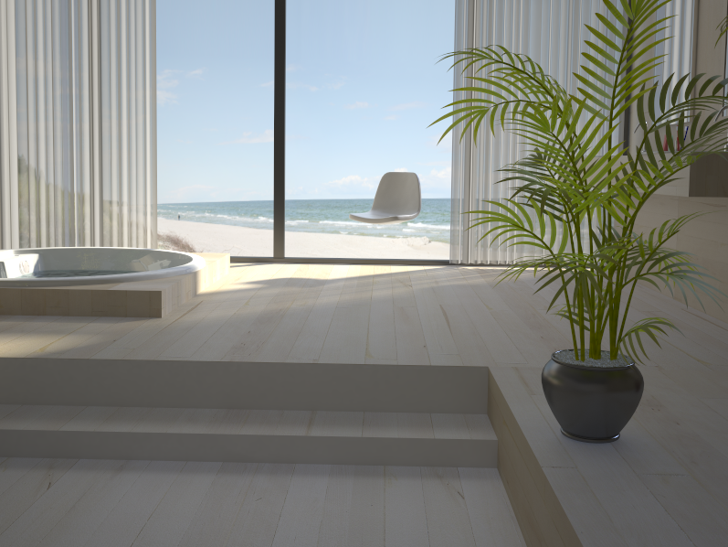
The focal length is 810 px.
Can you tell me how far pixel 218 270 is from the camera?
498 cm

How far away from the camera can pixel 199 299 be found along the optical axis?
167 inches

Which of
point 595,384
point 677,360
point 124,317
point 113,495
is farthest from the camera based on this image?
point 124,317

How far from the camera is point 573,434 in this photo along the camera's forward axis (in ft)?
6.91

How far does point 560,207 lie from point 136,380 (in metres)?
3.61

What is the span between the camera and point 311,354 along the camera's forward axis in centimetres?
304

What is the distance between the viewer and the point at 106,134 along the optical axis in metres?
5.70

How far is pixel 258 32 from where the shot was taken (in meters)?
15.5

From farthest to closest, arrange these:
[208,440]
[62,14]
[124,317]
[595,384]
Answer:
[62,14] → [124,317] → [208,440] → [595,384]

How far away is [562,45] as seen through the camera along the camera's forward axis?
5.55 metres

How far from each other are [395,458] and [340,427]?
0.71 ft

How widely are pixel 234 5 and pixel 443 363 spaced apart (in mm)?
13839

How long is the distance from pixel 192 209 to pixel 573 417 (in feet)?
46.5

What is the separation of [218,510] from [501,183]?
3886 mm

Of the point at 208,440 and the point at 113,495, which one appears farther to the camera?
the point at 208,440

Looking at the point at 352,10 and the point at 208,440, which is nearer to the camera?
the point at 208,440

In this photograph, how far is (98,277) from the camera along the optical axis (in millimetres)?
3878

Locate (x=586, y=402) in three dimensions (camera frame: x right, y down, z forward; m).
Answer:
(0.55, 0.32, 2.02)

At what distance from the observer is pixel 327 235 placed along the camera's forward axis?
16138 mm

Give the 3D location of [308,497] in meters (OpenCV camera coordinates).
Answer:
(-0.16, 0.65, 2.40)

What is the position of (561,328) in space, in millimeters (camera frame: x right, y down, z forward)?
(871, 243, 3589)

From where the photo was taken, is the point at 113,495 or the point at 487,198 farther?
the point at 487,198

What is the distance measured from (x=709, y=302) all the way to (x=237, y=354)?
236cm
